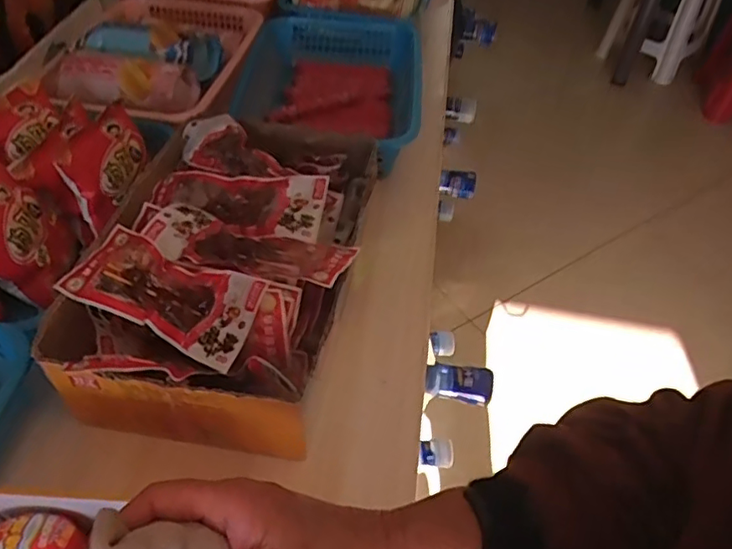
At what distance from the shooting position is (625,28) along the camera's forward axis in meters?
1.638

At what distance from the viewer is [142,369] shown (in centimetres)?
45.6

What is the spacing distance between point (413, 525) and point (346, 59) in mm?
798

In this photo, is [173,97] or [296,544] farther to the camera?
[173,97]

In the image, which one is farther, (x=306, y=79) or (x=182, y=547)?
(x=306, y=79)

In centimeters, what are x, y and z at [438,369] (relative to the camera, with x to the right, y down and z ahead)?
(11.0, 14.5, 87.9)

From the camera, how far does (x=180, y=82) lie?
2.485 feet

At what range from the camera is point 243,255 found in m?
0.542

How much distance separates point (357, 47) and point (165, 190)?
452 millimetres

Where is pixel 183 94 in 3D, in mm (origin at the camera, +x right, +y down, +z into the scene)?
(-241, -237, 760)

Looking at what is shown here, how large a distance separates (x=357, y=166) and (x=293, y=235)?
0.161 m

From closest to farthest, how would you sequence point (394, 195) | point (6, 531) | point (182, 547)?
1. point (182, 547)
2. point (6, 531)
3. point (394, 195)

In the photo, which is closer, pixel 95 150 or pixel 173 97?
pixel 95 150

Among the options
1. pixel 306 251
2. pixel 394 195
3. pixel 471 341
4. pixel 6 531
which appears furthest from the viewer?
pixel 471 341

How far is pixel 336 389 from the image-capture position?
0.573 metres

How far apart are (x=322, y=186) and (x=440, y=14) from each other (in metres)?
0.713

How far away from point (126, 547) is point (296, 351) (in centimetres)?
28.6

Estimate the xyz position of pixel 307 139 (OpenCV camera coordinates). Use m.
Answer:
(-0.070, -0.162, 0.693)

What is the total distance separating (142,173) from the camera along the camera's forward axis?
63.8cm

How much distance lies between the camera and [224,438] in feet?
1.703

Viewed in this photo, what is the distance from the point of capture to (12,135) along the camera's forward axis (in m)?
0.637

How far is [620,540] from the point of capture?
294mm

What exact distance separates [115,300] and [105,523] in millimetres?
257
